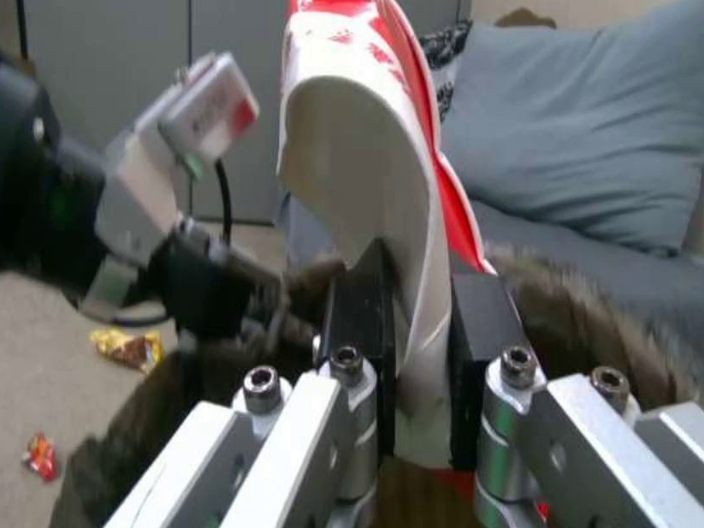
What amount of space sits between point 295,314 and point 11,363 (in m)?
0.82

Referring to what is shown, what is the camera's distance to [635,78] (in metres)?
0.77

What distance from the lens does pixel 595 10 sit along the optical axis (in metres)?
1.02

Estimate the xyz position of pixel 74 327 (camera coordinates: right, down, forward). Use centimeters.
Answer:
(-58.9, 10.2, 91.8)

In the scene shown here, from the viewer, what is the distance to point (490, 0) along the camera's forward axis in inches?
60.81

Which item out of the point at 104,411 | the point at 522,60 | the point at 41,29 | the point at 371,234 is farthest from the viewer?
the point at 41,29

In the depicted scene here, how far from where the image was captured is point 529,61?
949mm

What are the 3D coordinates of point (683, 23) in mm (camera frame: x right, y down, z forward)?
(614, -334, 736)

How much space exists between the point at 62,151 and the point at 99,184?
1.4 centimetres

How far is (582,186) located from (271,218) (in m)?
1.24

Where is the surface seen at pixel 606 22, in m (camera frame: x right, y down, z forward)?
(0.627, -0.447, 0.993)

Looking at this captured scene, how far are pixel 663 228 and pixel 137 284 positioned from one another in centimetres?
81.6

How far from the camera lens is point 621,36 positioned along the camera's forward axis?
0.82m

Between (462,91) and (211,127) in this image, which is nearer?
(211,127)

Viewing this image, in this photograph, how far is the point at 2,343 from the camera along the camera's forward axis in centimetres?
83.0

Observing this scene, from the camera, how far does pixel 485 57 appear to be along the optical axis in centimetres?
105.3

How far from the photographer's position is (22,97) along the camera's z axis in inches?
5.71

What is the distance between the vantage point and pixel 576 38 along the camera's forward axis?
2.969ft

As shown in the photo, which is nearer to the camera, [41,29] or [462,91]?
[462,91]

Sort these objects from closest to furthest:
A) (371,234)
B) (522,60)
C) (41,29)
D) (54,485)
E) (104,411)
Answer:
(371,234)
(54,485)
(104,411)
(522,60)
(41,29)

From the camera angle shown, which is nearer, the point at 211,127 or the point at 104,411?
the point at 211,127

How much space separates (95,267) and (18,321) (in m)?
0.96

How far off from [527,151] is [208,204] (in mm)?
1233
